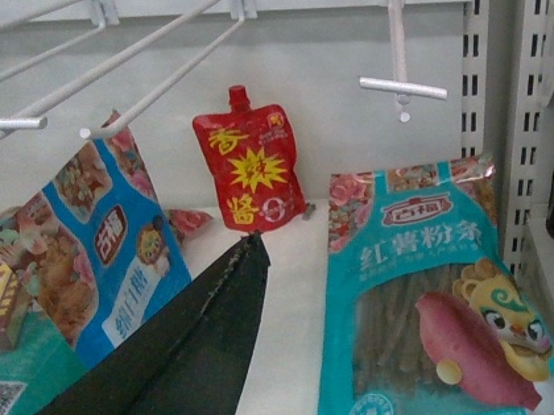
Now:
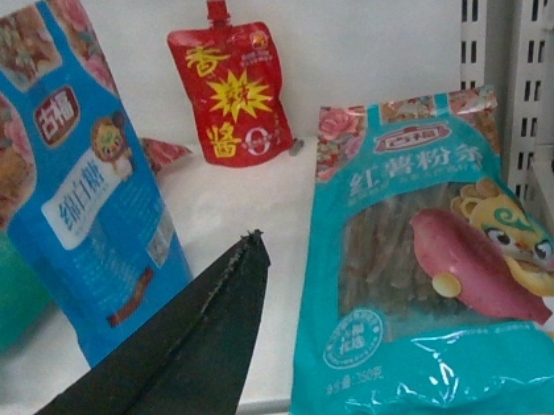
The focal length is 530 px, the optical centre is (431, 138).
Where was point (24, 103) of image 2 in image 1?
[86, 233]
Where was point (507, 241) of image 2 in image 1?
[502, 325]
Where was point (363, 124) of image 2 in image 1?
[371, 191]
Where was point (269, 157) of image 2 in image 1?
[284, 222]
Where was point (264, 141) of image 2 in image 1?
[279, 209]
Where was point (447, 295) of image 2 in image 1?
[449, 382]
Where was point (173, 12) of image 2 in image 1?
[196, 93]
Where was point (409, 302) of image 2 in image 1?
[416, 383]
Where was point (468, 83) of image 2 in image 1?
[469, 150]
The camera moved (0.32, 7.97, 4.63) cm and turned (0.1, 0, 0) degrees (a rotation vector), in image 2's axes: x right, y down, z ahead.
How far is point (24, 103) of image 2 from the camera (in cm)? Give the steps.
Same point in image 1: (86, 233)
Lens distortion: small
Corrected for the turn = (86, 233) rotated by (-0.1, 0, 0) degrees = (86, 234)
Shift in y = 234 - 103 = 131 px
Pixels from centre = 234 - 138 = 96 px
Depth = (focal length × move down - pixels from centre × move ahead) / shift = (530 × 7.97 - 96 × 4.63) / 131 = (4224.1 - 444.48) / 131 = 3779.62 / 131 = 28.9 cm
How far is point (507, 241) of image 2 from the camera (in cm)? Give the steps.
Same point in image 1: (502, 325)
Lens distortion: small
Corrected for the turn = (502, 325) rotated by (-0.1, 0, 0) degrees = (502, 326)
Shift in y = 326 - 241 = 85 px
Pixels from centre = 326 - 138 = 188 px
Depth = (focal length × move down - pixels from centre × move ahead) / shift = (530 × 7.97 - 188 × 4.63) / 85 = (4224.1 - 870.44) / 85 = 3353.66 / 85 = 39.5 cm
